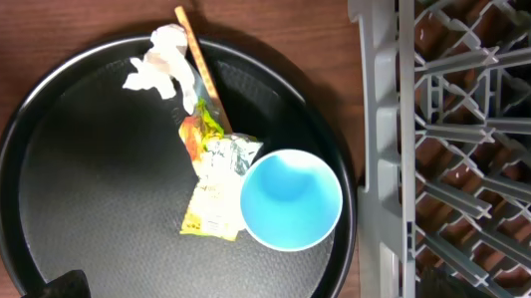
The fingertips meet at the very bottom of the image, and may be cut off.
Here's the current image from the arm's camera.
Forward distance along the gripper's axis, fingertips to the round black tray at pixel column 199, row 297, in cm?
It's 19.2 centimeters.
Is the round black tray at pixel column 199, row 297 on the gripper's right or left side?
Left.
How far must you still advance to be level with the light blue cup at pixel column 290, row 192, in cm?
Around 20.6 centimeters forward.
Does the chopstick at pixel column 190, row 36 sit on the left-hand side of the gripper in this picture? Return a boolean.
True
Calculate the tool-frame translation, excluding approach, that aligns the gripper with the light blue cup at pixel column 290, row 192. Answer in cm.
It's 3.4 centimeters right and 7.1 centimeters down in the gripper's frame.
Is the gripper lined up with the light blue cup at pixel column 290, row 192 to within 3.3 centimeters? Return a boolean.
False
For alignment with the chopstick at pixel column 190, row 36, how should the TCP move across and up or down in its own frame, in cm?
In the end effector's frame, pointing the fingers straight at the chopstick at pixel column 190, row 36 calls for a shift of 5.4 centimeters left and 6.7 centimeters up.
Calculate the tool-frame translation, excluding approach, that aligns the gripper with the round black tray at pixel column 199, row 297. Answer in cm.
Go 5.9 centimeters left and 19.2 centimeters down.
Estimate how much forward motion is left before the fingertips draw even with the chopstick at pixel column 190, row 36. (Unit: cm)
Around 22.4 centimeters forward.
